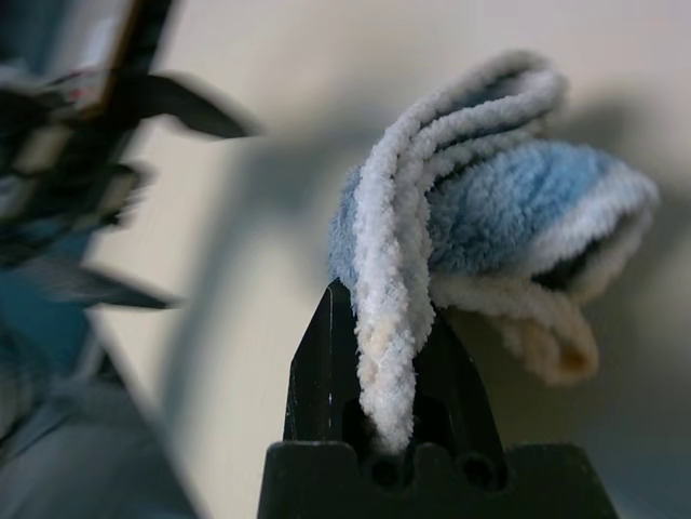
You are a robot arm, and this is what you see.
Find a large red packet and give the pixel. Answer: No large red packet in this image
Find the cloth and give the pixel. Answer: column 476, row 205
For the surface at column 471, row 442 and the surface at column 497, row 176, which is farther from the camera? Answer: The surface at column 497, row 176
